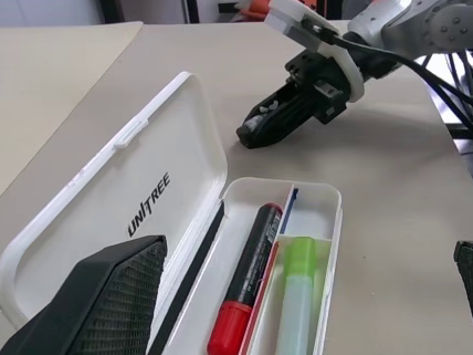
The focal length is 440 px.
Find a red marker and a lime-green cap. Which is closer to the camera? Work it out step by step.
Red marker: at (235, 309), depth ≈ 24.5 cm
Lime-green cap: at (300, 256), depth ≈ 27.5 cm
Compare the depths: 24.5 < 27.5
Answer: red marker
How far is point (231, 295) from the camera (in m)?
0.253
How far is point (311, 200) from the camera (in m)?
0.330
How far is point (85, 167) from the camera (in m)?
0.188
